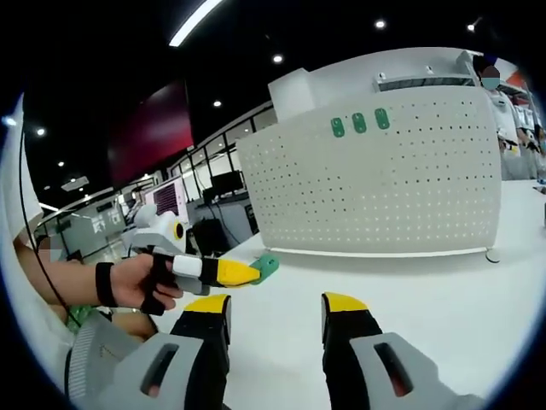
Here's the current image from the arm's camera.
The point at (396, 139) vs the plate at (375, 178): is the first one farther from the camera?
no

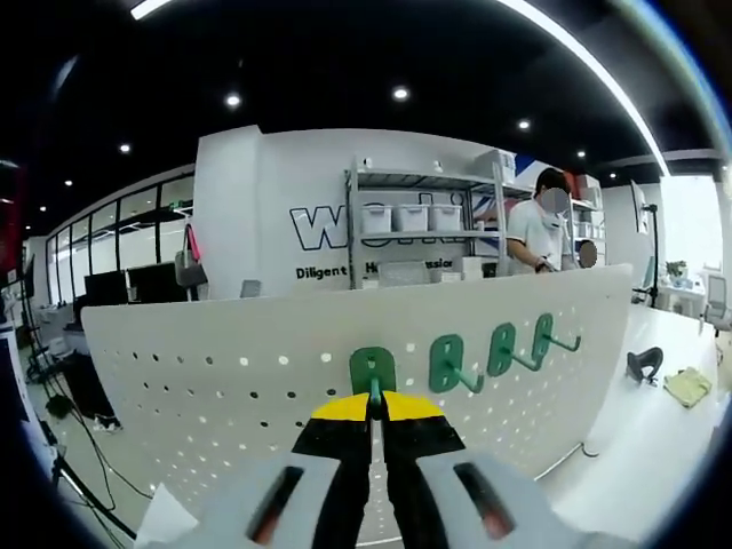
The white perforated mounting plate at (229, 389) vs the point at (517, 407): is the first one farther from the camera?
no

